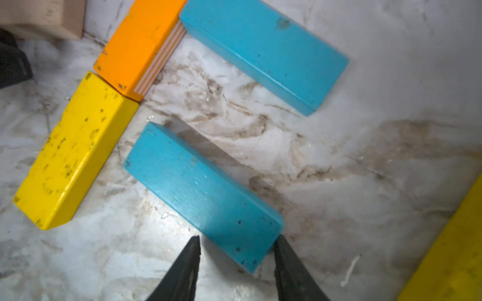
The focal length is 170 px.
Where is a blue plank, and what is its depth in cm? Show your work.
Position in the image: (221, 208)
Edge pixels: (135, 143), (270, 247)
Size in the image = √((270 − 135)² + (247 − 143)²) = 170 px
True size ≈ 8.8 cm
Depth = focal length × true size ÷ size in the image = 170 × 8.8 ÷ 170 = 8.8 cm
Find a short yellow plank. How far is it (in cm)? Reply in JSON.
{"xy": [99, 112], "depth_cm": 9.8}
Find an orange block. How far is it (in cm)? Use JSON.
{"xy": [139, 48], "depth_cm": 9.6}
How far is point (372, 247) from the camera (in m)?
0.091
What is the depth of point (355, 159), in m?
0.093
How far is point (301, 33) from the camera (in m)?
0.085
